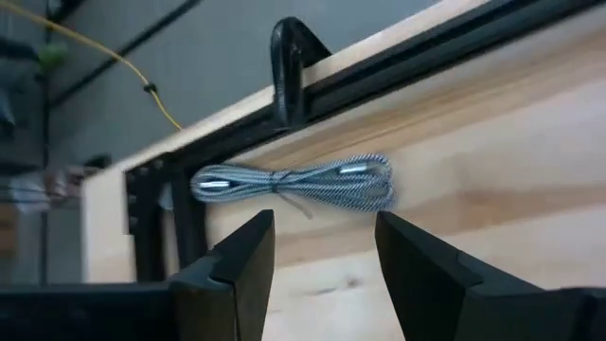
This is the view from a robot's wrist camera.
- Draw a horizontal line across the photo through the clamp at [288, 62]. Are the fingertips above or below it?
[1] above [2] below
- [2]
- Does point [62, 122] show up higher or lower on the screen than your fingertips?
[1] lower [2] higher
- [2]
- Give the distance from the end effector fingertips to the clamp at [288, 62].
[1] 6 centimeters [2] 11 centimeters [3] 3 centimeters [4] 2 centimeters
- [2]
